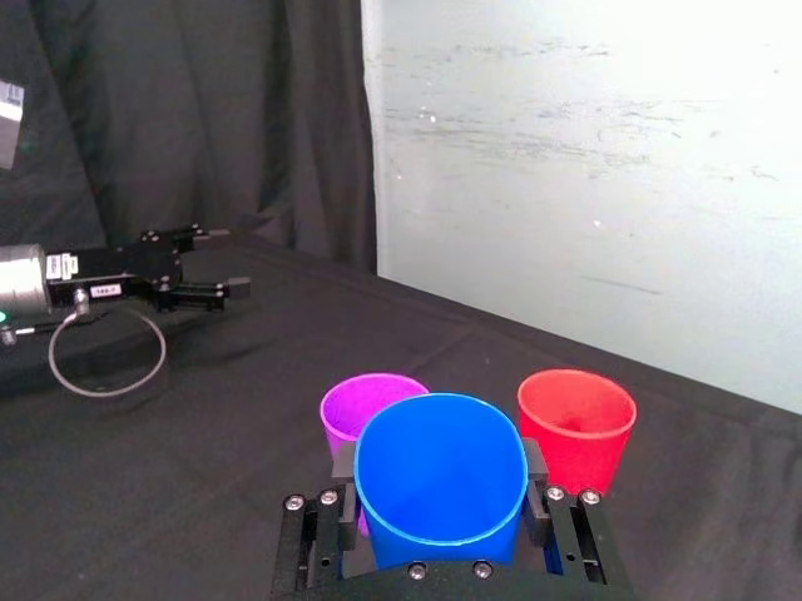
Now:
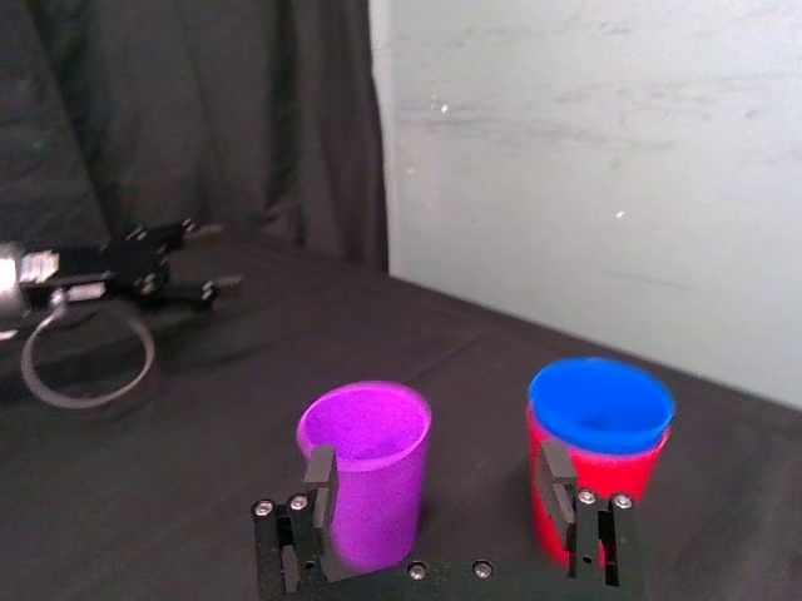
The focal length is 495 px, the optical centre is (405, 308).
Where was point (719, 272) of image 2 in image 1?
[687, 278]
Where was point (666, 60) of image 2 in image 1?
[639, 82]
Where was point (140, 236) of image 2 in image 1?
[154, 238]
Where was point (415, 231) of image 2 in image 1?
[402, 235]
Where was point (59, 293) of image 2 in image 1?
[81, 291]
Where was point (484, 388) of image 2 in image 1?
[474, 382]
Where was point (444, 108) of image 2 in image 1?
[432, 118]
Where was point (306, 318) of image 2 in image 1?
[305, 317]
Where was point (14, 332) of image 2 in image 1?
[34, 328]
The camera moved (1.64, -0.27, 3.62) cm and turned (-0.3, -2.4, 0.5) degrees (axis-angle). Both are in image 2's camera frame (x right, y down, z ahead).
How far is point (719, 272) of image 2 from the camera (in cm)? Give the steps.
Same point in image 1: (687, 278)
Lens distortion: small
With the camera's turn undone = (687, 278) rotated by (0.3, 2.4, -0.5) degrees = (715, 272)
Shift in x = 715 - 719 = -4 px, too small to triangulate
Estimated depth ≈ 63.1 cm
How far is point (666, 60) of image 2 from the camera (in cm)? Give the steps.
Same point in image 1: (639, 82)
Lens distortion: small
With the camera's turn undone = (639, 82) rotated by (0.3, 2.4, -0.5) degrees = (663, 72)
Shift in y = 72 - 60 = 12 px
Pixels from centre = 72 - 308 = -236 px
Depth = (focal length · move down - pixels from centre · move ahead) / shift = (495 · (-0.27) - (-236) · 3.62) / 12 = (-133.65 - (-854.32)) / 12 = 720.67 / 12 = 60.1 cm
